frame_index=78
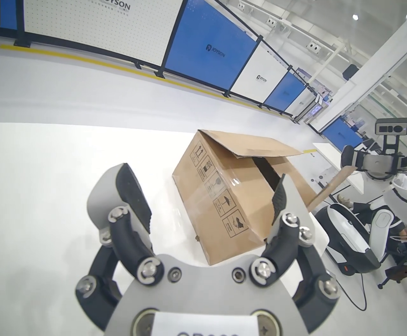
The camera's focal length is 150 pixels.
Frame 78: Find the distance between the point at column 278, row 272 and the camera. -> 63 millimetres
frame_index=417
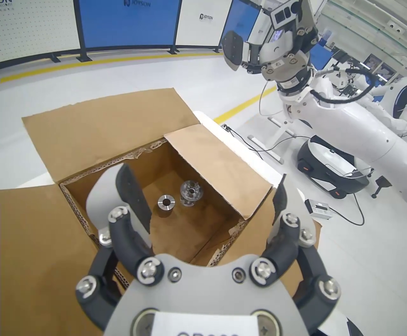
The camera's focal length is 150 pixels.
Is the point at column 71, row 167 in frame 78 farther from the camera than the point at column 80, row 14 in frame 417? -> no
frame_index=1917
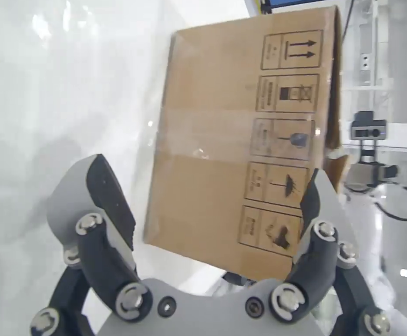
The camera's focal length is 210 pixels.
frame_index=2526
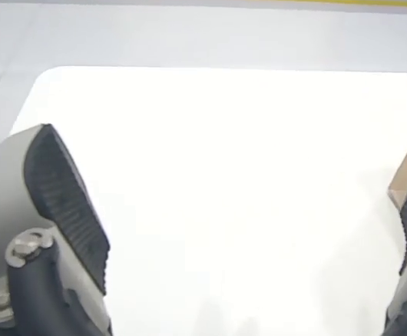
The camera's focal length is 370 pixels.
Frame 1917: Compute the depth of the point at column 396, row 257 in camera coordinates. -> 6993 millimetres
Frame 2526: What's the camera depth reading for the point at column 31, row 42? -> 1680 millimetres
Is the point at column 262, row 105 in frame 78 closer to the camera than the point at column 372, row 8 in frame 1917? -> yes
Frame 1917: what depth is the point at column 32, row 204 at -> 339 millimetres
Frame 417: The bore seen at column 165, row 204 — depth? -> 367 millimetres
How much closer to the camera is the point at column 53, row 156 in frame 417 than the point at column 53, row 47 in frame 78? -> 1187 millimetres
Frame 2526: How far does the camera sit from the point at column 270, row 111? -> 439 millimetres
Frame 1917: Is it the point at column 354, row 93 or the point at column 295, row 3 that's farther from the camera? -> the point at column 354, row 93
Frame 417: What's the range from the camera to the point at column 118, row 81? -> 1648 millimetres
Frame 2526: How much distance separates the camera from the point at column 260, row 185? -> 362 millimetres
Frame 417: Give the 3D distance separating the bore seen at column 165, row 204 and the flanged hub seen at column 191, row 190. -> 69 millimetres
